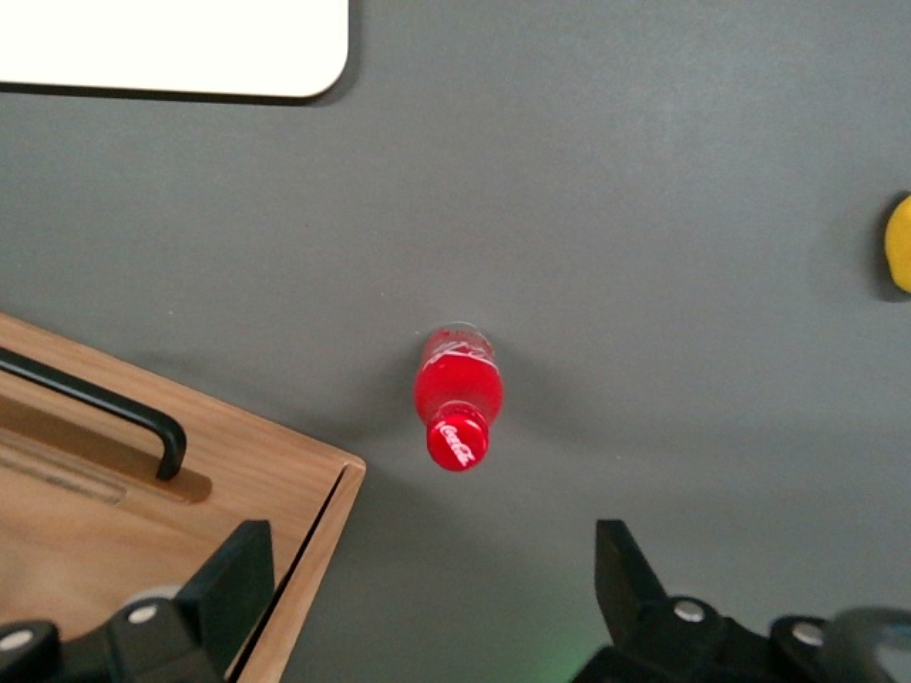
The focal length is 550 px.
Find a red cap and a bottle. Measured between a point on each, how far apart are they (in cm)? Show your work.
Red cap: at (457, 430), depth ~ 24.4 cm
Bottle: at (457, 384), depth ~ 29.2 cm
Difference in the image plane ~ 1.6 cm
Depth difference = 29.2 - 24.4 = 4.8 cm
Straight-line distance = sqrt(difference in the image plane**2 + depth difference**2) = sqrt(1.6**2 + 4.8**2) = 5.1 cm
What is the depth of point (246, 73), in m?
0.379
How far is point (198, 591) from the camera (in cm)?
10.7
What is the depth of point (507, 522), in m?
0.454
